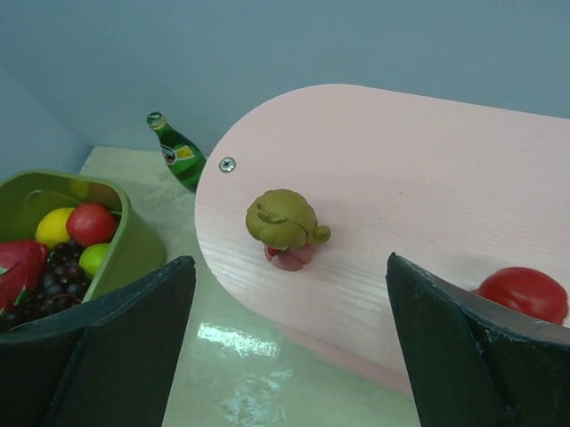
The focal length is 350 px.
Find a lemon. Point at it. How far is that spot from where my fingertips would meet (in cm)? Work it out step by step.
Where the fingertips would meet: at (288, 261), depth ≈ 14.9 cm
Lemon: at (50, 231), depth ≈ 61.1 cm
Ahead = object depth - fingertip depth = 61.1 - 14.9 = 46.2 cm
Right of the fingertips ≈ -42.5 cm
Down from the fingertips ≈ 0.5 cm
Distance = √(ahead² + right² + down²) = √(46.2² + (-42.5)² + 0.5²) = 62.8 cm
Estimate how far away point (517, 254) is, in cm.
19.3
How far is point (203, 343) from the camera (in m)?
0.56
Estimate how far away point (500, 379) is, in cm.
6.7
